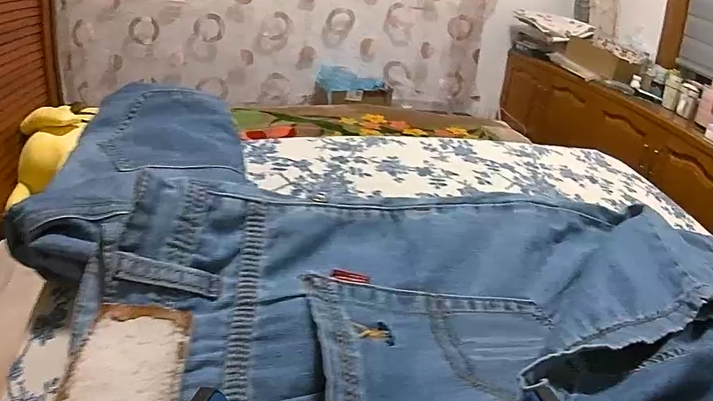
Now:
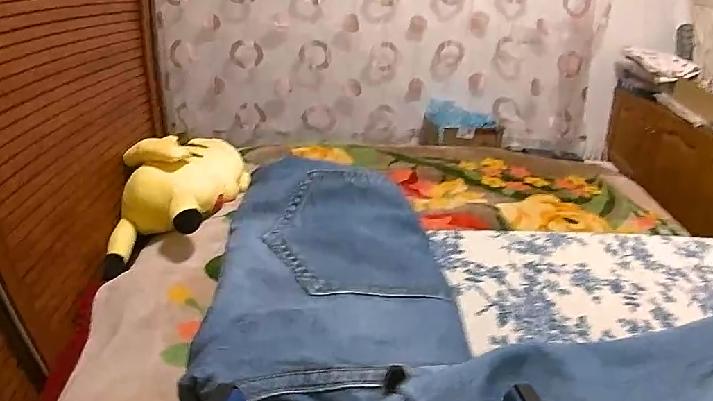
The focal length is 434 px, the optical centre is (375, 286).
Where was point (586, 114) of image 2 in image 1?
[478, 75]
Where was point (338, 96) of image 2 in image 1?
[231, 67]
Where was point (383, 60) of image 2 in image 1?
[274, 29]
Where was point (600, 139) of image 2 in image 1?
[494, 99]
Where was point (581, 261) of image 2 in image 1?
[393, 154]
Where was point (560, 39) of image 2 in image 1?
[452, 4]
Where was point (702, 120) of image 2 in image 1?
[594, 75]
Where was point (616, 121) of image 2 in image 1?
[509, 81]
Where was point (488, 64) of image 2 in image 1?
[379, 29]
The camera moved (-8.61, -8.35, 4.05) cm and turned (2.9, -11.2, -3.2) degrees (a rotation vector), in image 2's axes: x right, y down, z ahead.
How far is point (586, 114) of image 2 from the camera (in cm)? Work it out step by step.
In image 1: (478, 75)
Lens distortion: too large to triangulate
Depth by eye ≈ 192.4 cm
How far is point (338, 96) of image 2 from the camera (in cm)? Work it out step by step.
In image 1: (231, 67)
Lens distortion: too large to triangulate
Depth by eye ≈ 182.4 cm
